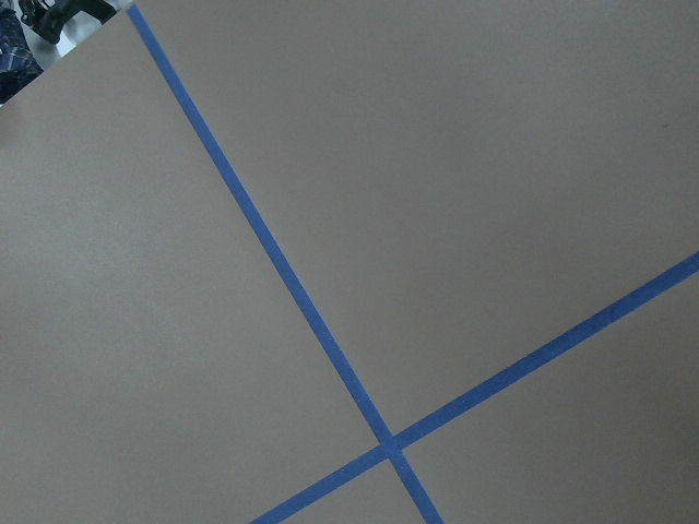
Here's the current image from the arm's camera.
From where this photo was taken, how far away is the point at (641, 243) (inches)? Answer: 12.5
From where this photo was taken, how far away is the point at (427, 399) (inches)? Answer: 13.3
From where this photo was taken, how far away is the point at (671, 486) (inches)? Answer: 12.0
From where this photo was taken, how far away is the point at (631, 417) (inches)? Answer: 12.3
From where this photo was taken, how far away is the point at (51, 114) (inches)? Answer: 16.7
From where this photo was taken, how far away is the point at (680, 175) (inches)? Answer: 12.5
